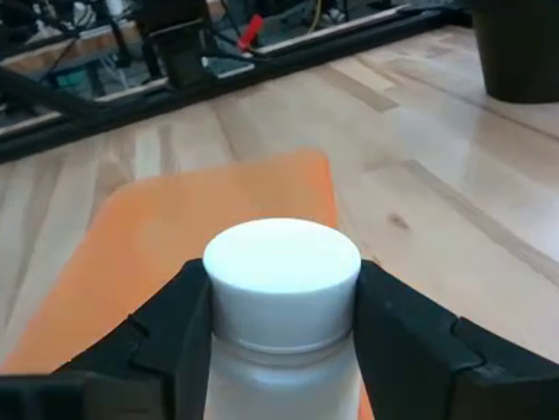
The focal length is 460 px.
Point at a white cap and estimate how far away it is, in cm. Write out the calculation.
Position in the image: (282, 264)
Edge pixels: (212, 285), (354, 285)
Apparent span = 354 - 212 = 142 px
Physical span: about 2.9 cm
Distance = focal length * physical span / apparent span = 460 * 2.9 / 142 = 9.4 cm
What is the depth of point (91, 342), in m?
0.264
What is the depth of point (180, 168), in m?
0.444
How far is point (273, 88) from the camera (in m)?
0.575
